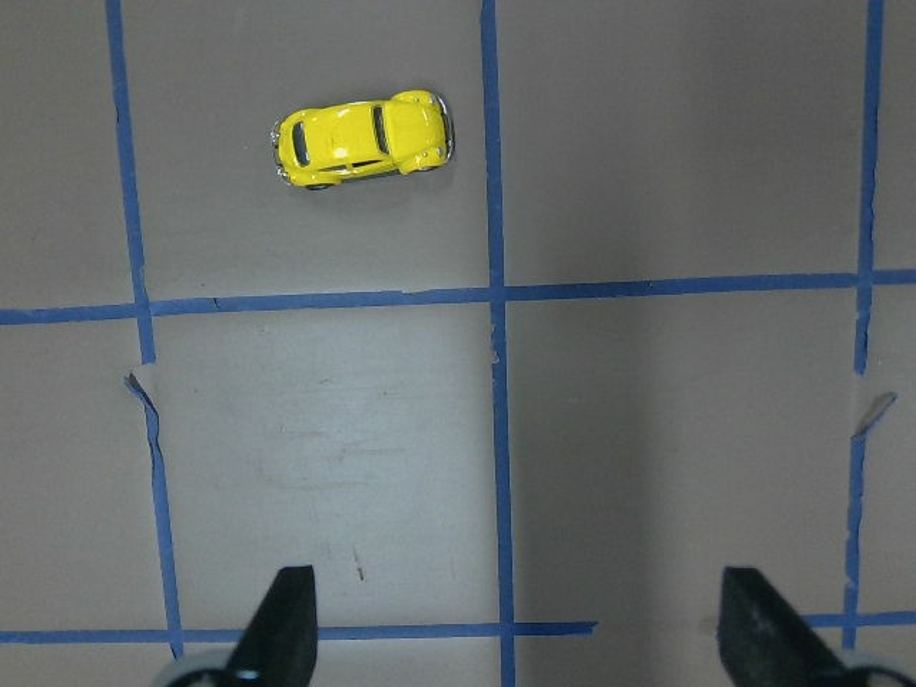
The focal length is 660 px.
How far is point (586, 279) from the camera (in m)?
0.43
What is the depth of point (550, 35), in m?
0.41
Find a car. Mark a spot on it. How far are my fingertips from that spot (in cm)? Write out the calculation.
Where the fingertips would meet: at (513, 583), depth ≈ 16.0 cm
Car: at (402, 135), depth ≈ 40.1 cm
Forward = object depth - fingertip depth = 40.1 - 16.0 = 24.1 cm
Right of the fingertips ≈ -4.9 cm
Down from the fingertips ≈ -18.4 cm
Straight-line distance = sqrt(forward^2 + right^2 + down^2) = sqrt(24.1^2 + (-4.9)^2 + (-18.4)^2) = 30.7 cm
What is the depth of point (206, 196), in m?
0.43
